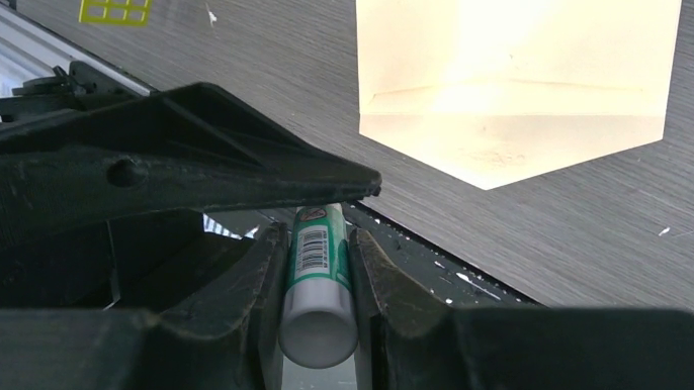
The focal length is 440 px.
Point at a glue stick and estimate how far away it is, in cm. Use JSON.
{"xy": [317, 321], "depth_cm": 10.2}
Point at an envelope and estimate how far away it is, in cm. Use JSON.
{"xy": [517, 46], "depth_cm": 31.6}
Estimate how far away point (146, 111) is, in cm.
14.1
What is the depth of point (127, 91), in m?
0.501
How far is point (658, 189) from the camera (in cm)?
29.8
